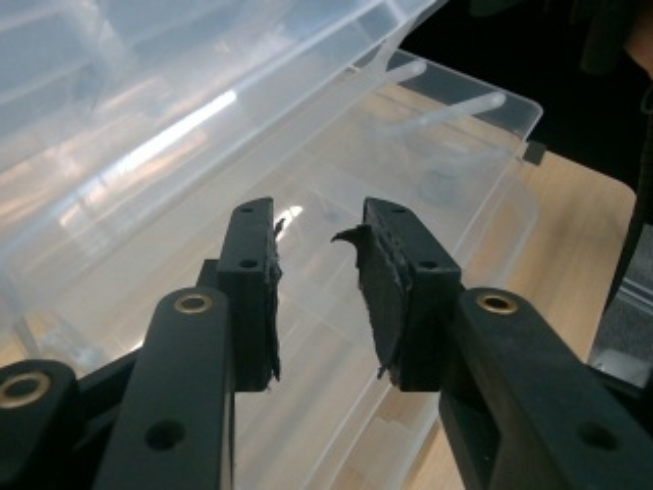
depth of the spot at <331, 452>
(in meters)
0.304 meters
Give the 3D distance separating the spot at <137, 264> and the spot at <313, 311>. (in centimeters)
15.6 centimeters
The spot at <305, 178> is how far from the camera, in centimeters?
47.1 centimeters
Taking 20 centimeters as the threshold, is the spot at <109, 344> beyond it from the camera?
Yes
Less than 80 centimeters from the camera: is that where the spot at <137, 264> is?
Yes
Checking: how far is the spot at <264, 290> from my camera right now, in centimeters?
8.3 centimeters
